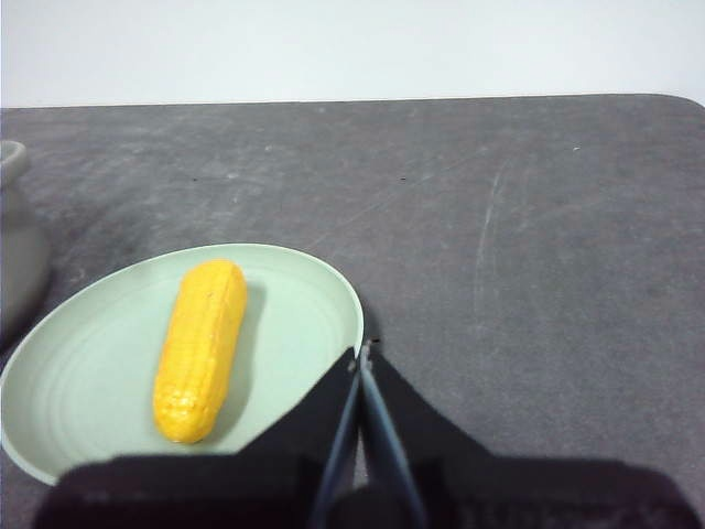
Operator: Is the corn narrow enough to fit between gripper fingers that open to 0.02 metres?
Robot: no
Operator: Which way along the image's horizontal axis does the corn need to go to meet the plate at (77, 379)? Reply with left or right.
Robot: left
